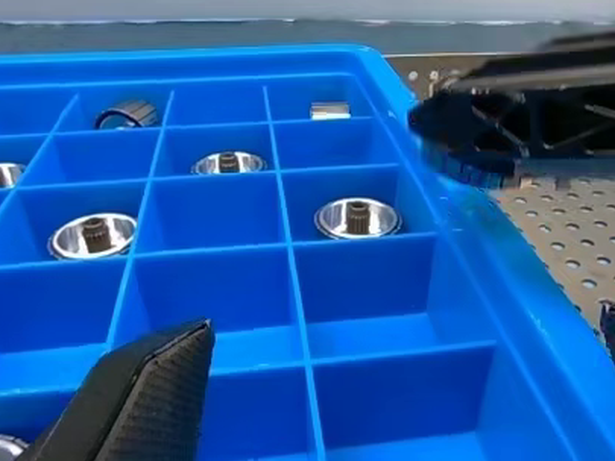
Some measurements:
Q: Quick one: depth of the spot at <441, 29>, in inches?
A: Around 23.3 in
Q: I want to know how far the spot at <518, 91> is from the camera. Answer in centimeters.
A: Around 13.1 cm
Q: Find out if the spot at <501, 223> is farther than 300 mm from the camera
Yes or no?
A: No
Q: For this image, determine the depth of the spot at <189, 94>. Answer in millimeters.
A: Around 306 mm
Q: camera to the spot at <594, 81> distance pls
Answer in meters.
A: Around 0.120 m
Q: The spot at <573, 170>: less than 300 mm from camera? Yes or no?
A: Yes
